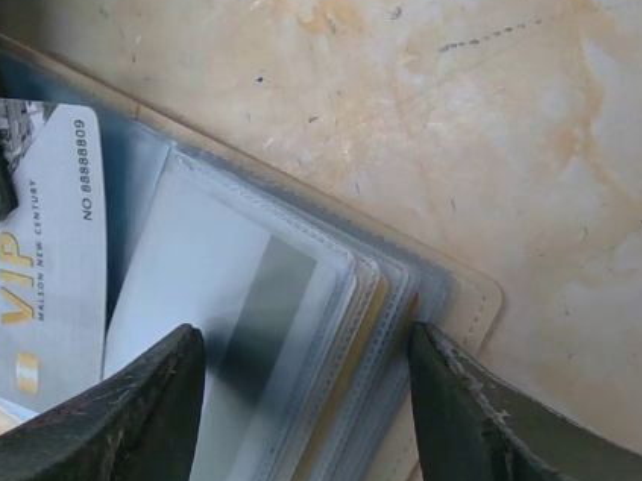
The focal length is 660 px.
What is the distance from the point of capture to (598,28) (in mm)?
135

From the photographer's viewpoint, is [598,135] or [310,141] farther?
[310,141]

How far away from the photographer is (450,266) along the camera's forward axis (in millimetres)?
151

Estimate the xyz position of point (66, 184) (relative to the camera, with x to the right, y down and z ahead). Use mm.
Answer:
(-63, -14, 162)

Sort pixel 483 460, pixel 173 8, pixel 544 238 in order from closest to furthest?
pixel 483 460 → pixel 544 238 → pixel 173 8

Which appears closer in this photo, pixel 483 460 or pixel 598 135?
pixel 483 460

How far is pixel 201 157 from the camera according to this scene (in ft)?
0.514

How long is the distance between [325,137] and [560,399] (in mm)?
81

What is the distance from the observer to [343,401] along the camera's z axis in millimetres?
142

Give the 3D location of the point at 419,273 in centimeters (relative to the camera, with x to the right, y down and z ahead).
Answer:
(2.2, 0.7, 14.5)

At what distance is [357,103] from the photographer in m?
0.153

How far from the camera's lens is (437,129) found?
148mm

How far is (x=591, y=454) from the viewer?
0.258ft

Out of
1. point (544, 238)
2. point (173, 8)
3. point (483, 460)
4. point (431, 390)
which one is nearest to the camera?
point (483, 460)

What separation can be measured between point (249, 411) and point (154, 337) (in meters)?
0.031

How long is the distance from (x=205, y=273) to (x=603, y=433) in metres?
0.096

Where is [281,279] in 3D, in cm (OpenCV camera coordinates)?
(-0.8, 0.8, 14.1)

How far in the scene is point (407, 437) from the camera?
0.158m

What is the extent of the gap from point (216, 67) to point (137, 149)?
0.029m

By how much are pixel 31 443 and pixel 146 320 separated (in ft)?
0.257

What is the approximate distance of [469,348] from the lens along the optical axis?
0.151 meters

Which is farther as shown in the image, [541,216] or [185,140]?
[185,140]

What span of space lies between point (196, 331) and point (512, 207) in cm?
7.4
